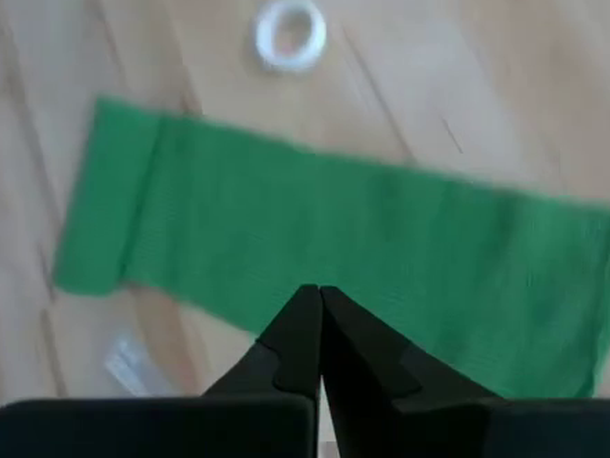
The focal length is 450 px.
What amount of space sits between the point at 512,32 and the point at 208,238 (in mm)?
173

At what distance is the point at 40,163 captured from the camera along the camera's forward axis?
0.302 metres

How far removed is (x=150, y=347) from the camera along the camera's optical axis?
0.257m

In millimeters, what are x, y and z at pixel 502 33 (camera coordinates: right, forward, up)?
(83, 191, 82)

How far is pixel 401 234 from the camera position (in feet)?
0.661

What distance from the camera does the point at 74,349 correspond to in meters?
0.282

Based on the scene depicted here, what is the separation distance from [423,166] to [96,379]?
0.232 metres

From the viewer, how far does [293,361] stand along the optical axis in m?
0.068

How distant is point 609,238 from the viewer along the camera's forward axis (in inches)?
6.81

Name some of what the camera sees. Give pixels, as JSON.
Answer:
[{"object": "white tape ring", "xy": [289, 32]}]

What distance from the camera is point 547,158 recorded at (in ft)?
0.599

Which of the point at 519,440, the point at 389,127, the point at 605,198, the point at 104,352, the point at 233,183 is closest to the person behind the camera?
the point at 519,440

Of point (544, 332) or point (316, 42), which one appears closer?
point (544, 332)

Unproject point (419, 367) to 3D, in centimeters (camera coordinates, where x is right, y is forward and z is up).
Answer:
(1.7, 6.7, -2.0)

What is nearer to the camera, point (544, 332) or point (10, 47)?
point (544, 332)

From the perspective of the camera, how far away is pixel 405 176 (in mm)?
202

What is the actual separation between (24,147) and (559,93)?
0.331 m

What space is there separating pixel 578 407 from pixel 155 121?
263 mm
